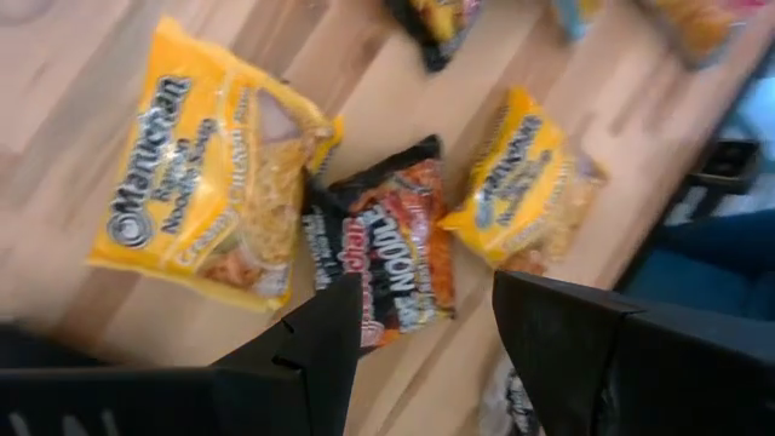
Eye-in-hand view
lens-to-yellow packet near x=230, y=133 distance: 217 millimetres
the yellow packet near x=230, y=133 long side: 130 millimetres
